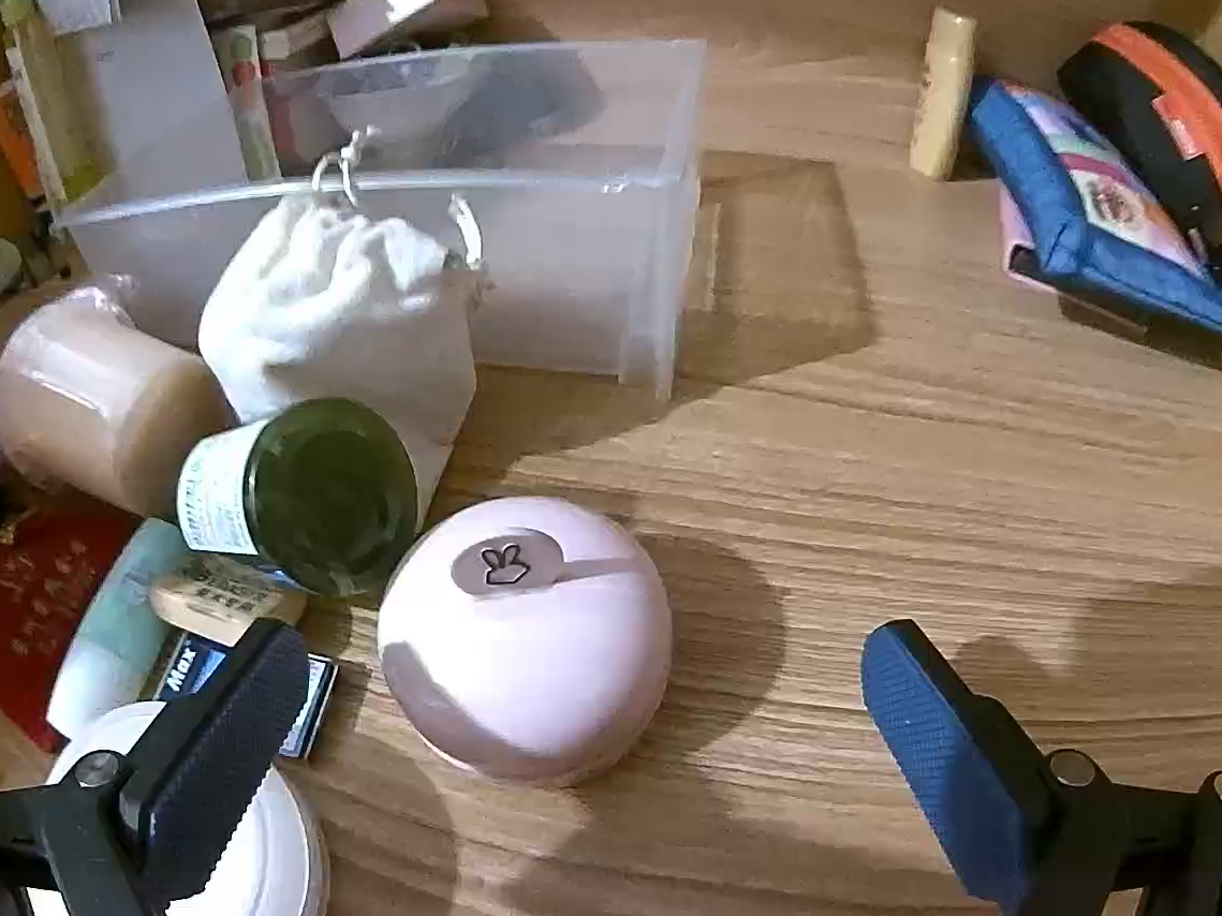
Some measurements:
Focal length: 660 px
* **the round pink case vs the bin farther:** bin
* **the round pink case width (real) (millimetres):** 58
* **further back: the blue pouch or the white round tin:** blue pouch
